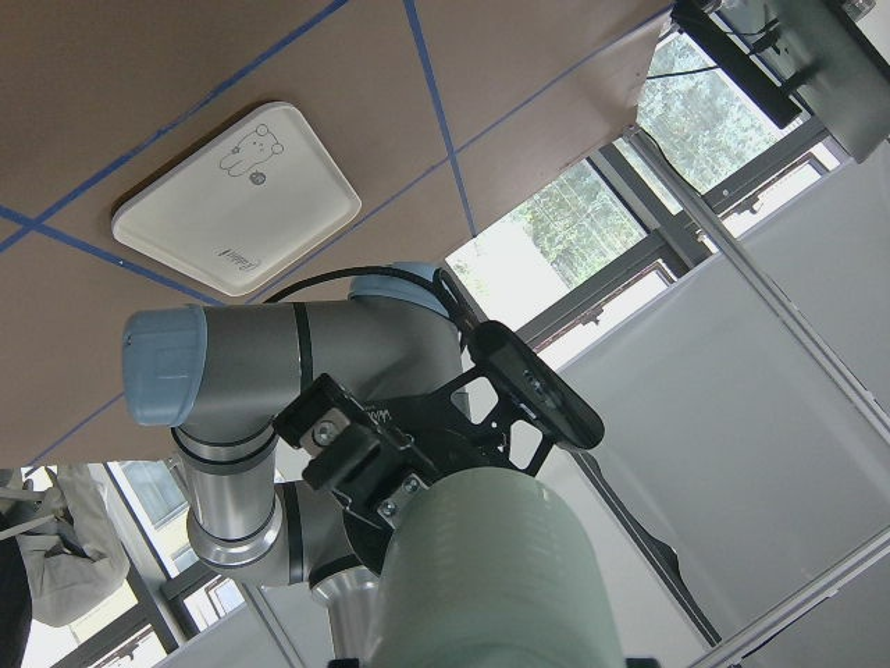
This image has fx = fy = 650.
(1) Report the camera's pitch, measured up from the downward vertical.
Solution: Roughly 78°.
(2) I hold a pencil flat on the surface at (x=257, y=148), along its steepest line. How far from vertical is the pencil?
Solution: Roughly 89°.
